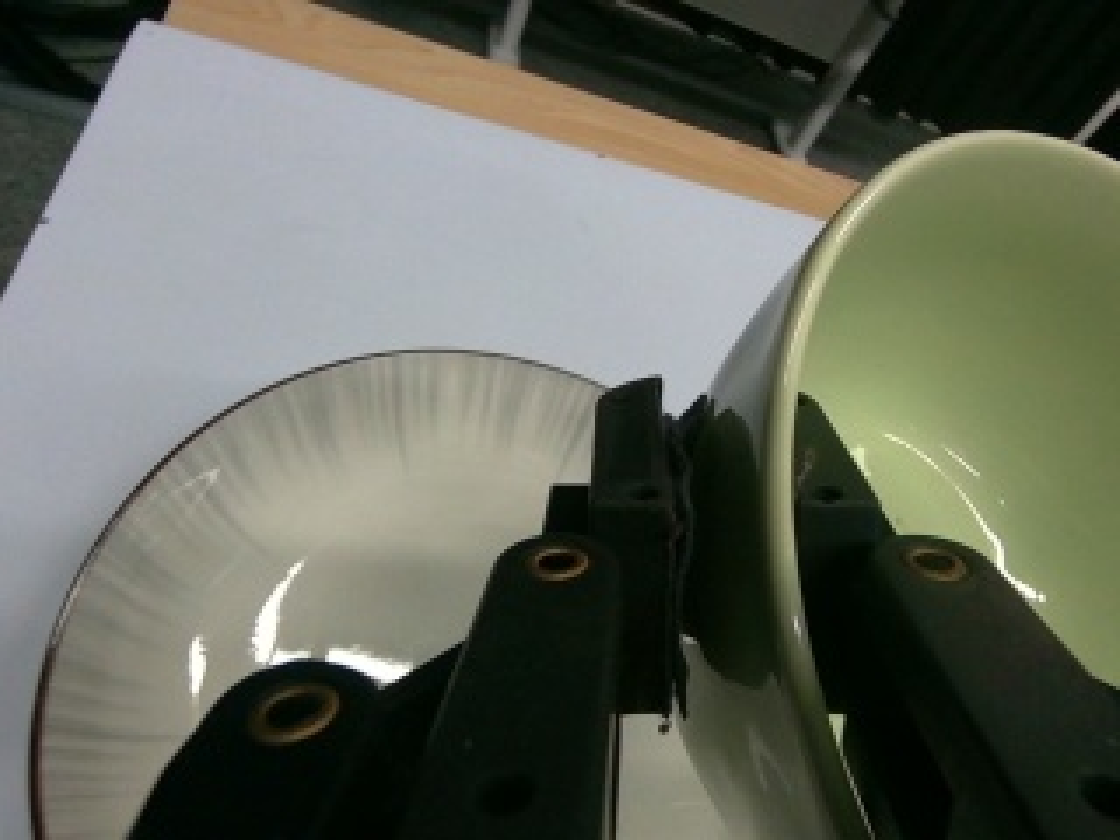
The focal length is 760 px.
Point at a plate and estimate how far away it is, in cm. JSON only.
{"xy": [302, 544], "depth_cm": 19.4}
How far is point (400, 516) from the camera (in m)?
0.21
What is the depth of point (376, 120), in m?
0.32
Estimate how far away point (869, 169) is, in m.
2.09
